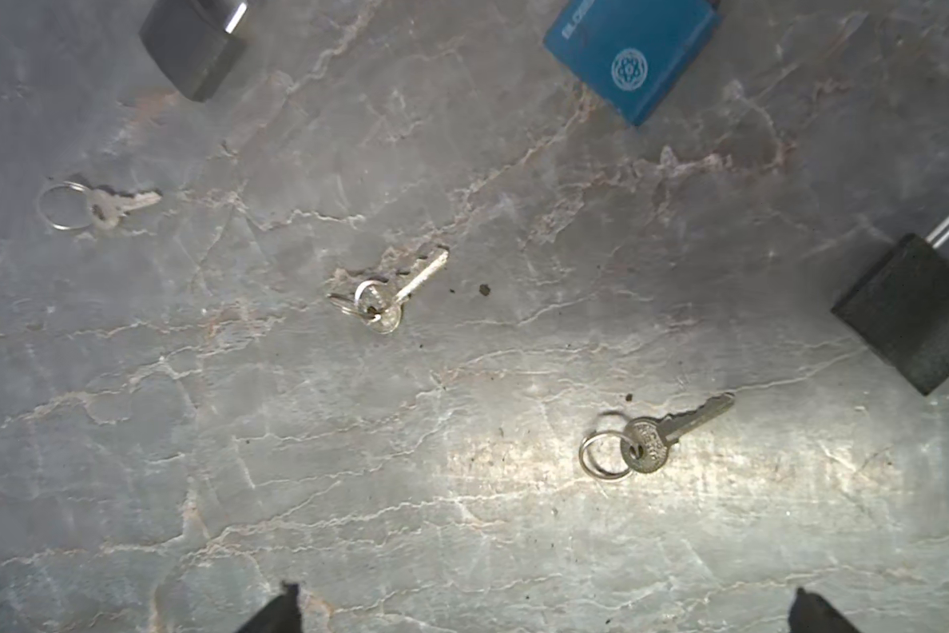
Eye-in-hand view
Turn this picture through a full turn: is the blue lock then on the left or right of it? Format: JSON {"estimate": "right"}
Turn the image a quarter turn anticlockwise: which of the blue lock or the key near x=657, y=431 is then nearer the left-hand edge? Format: JSON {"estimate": "the blue lock"}
If this photo were flipped top-to-bottom, on which side would the blue lock appear, right or left? Format: JSON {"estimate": "right"}
For someone standing in front of the camera and facing it, is the key near x=657, y=431 to their right or left? Format: JSON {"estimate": "left"}
To put the key near x=657, y=431 at the image centre by turning the camera, should the camera turn right or left? Format: JSON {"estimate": "right"}
